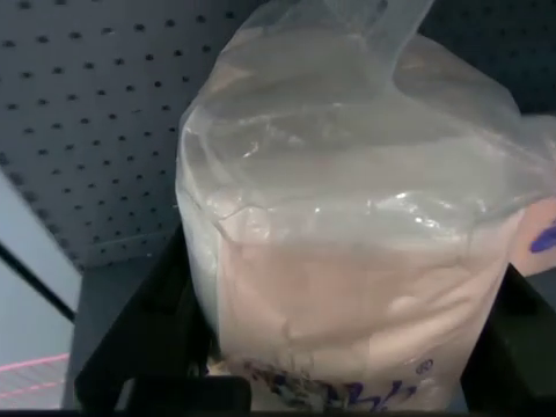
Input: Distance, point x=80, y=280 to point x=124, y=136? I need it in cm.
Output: 25.1 centimetres
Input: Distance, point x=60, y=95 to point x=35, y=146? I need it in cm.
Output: 6.6 centimetres
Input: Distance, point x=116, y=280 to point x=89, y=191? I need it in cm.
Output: 12.9 centimetres
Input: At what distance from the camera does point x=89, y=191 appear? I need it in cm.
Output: 42.8 centimetres
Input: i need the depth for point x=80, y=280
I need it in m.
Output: 0.529 metres
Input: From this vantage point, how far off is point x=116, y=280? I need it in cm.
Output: 49.3 centimetres
